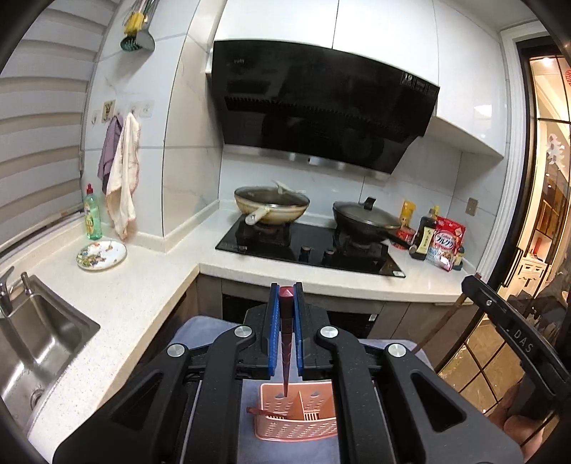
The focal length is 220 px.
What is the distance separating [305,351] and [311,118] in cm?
98.1

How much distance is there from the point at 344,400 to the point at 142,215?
2.596ft

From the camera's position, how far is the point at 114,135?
515 mm

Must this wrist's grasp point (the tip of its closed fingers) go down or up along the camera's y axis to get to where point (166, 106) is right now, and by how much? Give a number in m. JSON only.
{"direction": "up", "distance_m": 0.417}

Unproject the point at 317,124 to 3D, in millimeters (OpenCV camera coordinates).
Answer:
(139, -482, 903)

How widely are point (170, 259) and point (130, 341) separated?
1.179 ft

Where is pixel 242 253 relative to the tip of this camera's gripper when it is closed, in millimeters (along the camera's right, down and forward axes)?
(-158, 45, 651)

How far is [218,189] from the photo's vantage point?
1.178 m

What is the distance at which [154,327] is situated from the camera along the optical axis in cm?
40.9

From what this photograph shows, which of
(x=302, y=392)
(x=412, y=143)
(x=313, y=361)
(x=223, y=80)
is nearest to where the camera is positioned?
(x=313, y=361)

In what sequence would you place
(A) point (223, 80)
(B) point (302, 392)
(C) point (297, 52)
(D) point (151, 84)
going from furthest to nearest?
(A) point (223, 80) → (C) point (297, 52) → (D) point (151, 84) → (B) point (302, 392)

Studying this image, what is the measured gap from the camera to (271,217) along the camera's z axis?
82.7cm

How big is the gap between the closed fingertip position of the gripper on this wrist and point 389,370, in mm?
83

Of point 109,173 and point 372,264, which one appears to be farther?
point 372,264

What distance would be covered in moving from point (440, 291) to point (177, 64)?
125.4cm

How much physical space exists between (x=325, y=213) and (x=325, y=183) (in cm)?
16.6

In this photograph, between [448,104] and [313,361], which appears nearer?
[313,361]

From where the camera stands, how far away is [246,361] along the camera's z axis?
0.214 ft

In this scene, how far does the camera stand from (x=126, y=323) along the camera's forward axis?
14.58 inches

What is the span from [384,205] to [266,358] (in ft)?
4.171

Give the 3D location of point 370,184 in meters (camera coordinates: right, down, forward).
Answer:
(0.468, -0.264, 1.143)

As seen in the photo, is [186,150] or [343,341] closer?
[343,341]

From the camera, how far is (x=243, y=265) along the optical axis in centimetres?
71.6

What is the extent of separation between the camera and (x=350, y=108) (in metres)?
0.726

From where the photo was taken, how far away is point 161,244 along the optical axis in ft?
2.197

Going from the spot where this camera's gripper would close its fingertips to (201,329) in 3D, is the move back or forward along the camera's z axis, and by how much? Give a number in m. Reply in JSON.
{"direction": "forward", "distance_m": 0.359}

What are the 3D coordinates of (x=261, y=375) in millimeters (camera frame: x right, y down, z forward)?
(-9, 50, 65)
